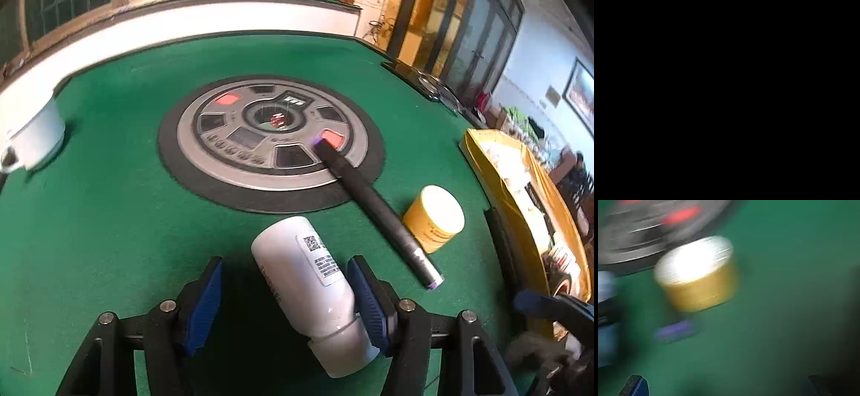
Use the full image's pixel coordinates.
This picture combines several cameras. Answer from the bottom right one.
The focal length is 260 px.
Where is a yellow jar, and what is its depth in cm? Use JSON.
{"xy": [697, 275], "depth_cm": 16.4}
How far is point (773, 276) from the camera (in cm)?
18.9
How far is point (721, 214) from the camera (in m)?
0.251
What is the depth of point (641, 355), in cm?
18.6
